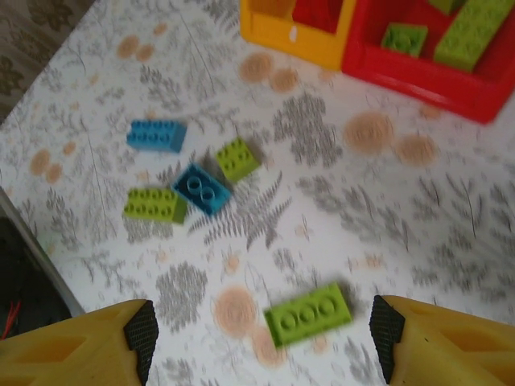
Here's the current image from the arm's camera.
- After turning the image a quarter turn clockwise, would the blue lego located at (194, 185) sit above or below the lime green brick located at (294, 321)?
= above
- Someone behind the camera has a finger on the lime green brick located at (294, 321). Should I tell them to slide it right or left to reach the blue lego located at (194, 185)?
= left
